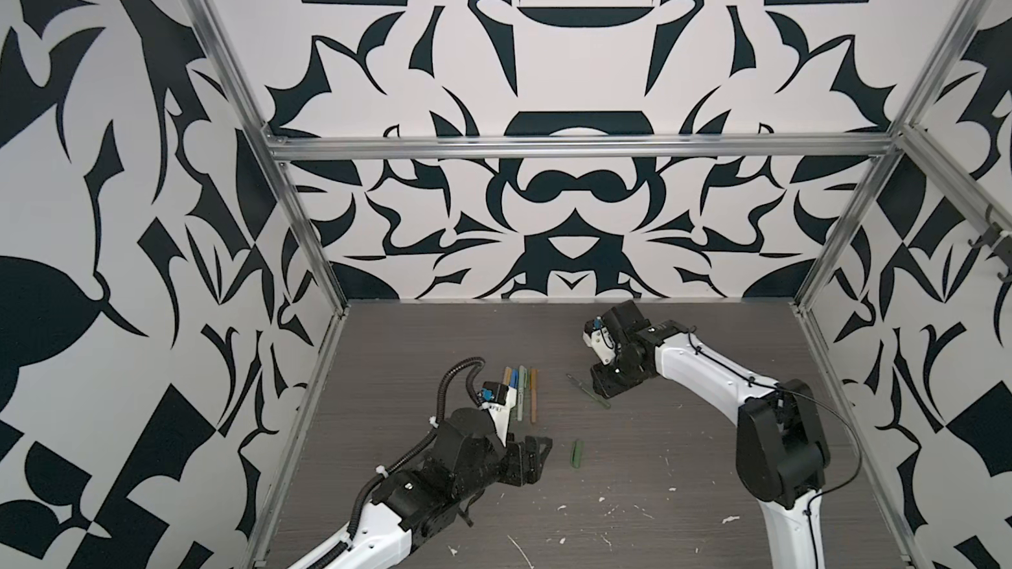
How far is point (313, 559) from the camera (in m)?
0.478
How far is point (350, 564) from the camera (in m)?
0.488
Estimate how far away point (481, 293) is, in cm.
127.0
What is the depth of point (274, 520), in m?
0.906
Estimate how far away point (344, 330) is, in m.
1.214
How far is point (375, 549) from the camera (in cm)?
50.5
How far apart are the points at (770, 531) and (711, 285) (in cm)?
77.1
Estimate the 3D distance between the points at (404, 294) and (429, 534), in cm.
84.0
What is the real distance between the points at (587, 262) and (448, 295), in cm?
37.3
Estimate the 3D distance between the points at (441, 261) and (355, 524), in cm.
80.0
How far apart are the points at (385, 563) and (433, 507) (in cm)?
7.4
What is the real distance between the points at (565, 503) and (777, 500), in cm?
42.1
